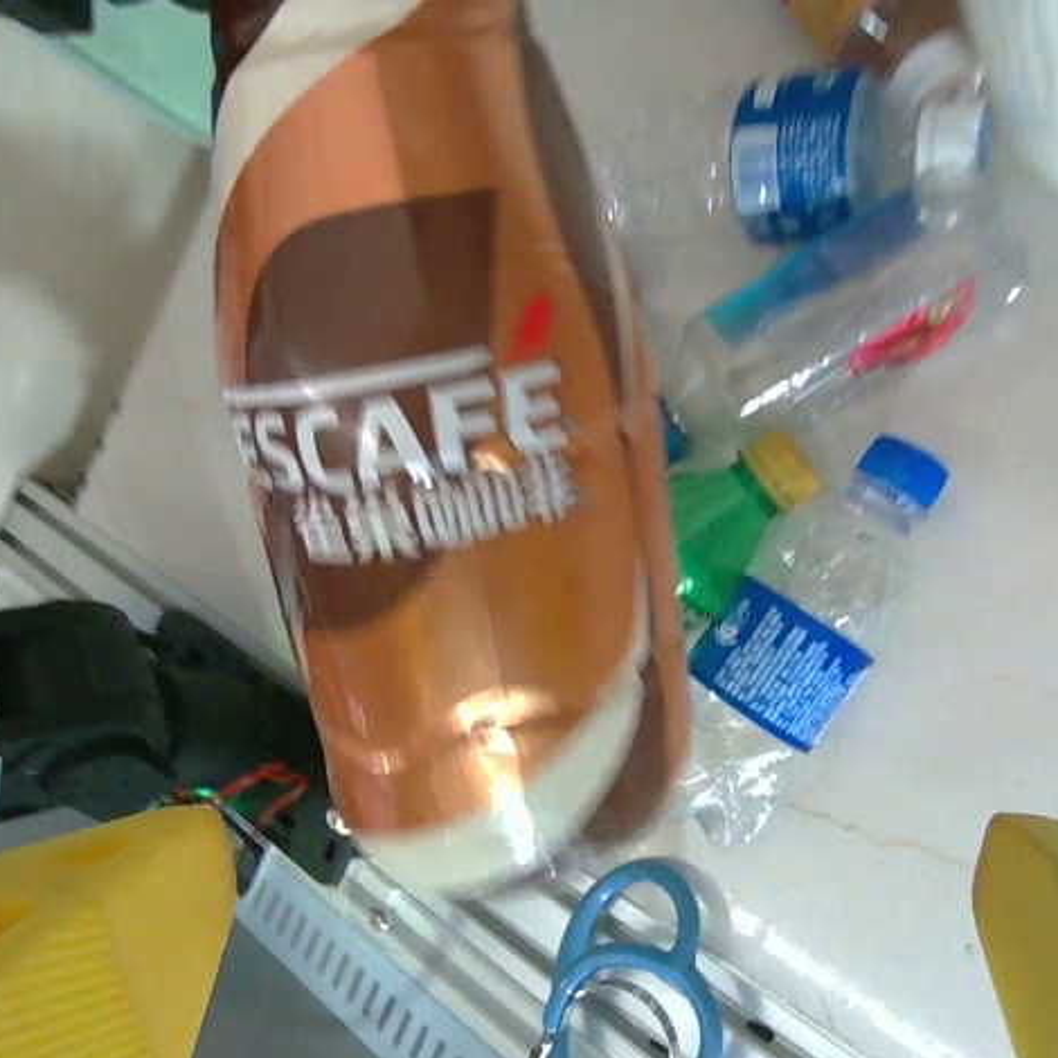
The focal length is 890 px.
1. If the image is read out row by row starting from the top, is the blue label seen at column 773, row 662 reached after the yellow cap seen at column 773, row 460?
yes
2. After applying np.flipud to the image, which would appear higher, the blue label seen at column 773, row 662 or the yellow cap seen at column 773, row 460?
the blue label
